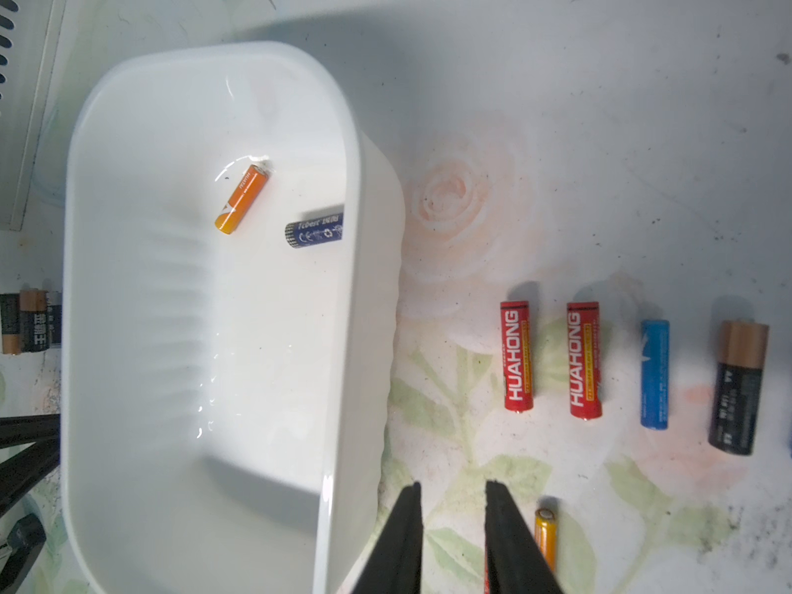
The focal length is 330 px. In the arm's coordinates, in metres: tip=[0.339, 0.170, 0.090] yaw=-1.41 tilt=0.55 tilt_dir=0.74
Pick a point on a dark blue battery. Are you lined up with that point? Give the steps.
Dark blue battery: pixel (653, 326)
Spot straight below the gripper: (492, 410)
Offset right in the picture ≈ 0.068 m
Offset up in the picture ≈ 0.043 m
Picture right, in the arm's axes = (cos(yaw), sin(yaw)) = (cos(-1.41), sin(-1.41)) = (0.160, -0.987)
Picture up, in the arm's axes = (-sin(yaw), cos(yaw)) = (0.987, 0.160)
Move = offset right × picture right + offset up × picture up = 0.068 × (0.160, -0.987) + 0.043 × (0.987, 0.160) = (0.053, -0.060) m
Target = tip + move = (0.339, 0.170) + (0.053, -0.060) = (0.392, 0.110) m
Length of the move = √(0.053² + (-0.060)²) = 0.080 m
Lined up (within 0.02 m)? 0.080 ≥ 0.02, so no
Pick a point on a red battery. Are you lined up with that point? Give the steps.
Red battery: pixel (580, 312)
Spot straight below the gripper: (492, 410)
Offset right in the picture ≈ 0.040 m
Offset up in the picture ≈ 0.047 m
Picture right, in the arm's axes = (cos(yaw), sin(yaw)) = (cos(-1.41), sin(-1.41)) = (0.160, -0.987)
Picture up, in the arm's axes = (-sin(yaw), cos(yaw)) = (0.987, 0.160)
Move = offset right × picture right + offset up × picture up = 0.040 × (0.160, -0.987) + 0.047 × (0.987, 0.160) = (0.053, -0.032) m
Target = tip + move = (0.339, 0.170) + (0.053, -0.032) = (0.392, 0.138) m
Length of the move = √(0.053² + (-0.032)²) = 0.062 m
Lined up (within 0.02 m)? 0.062 ≥ 0.02, so no
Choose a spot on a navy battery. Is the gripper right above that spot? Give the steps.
Navy battery: pixel (320, 229)
Spot straight below the gripper: (492, 410)
Offset right in the picture ≈ -0.095 m
Offset up in the picture ≈ 0.088 m
Picture right, in the arm's axes = (cos(yaw), sin(yaw)) = (cos(-1.41), sin(-1.41)) = (0.160, -0.987)
Picture up, in the arm's axes = (-sin(yaw), cos(yaw)) = (0.987, 0.160)
Move = offset right × picture right + offset up × picture up = -0.095 × (0.160, -0.987) + 0.088 × (0.987, 0.160) = (0.072, 0.108) m
Target = tip + move = (0.339, 0.170) + (0.072, 0.108) = (0.411, 0.278) m
Length of the move = √(0.072² + 0.108²) = 0.130 m
Lined up (within 0.02 m)? 0.130 ≥ 0.02, so no
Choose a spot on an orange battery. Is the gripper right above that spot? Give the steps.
Orange battery: pixel (257, 176)
Spot straight below the gripper: (492, 410)
Offset right in the picture ≈ -0.139 m
Offset up in the picture ≈ 0.120 m
Picture right, in the arm's axes = (cos(yaw), sin(yaw)) = (cos(-1.41), sin(-1.41)) = (0.160, -0.987)
Picture up, in the arm's axes = (-sin(yaw), cos(yaw)) = (0.987, 0.160)
Move = offset right × picture right + offset up × picture up = -0.139 × (0.160, -0.987) + 0.120 × (0.987, 0.160) = (0.096, 0.156) m
Target = tip + move = (0.339, 0.170) + (0.096, 0.156) = (0.435, 0.326) m
Length of the move = √(0.096² + 0.156²) = 0.183 m
Lined up (within 0.02 m)? 0.183 ≥ 0.02, so no
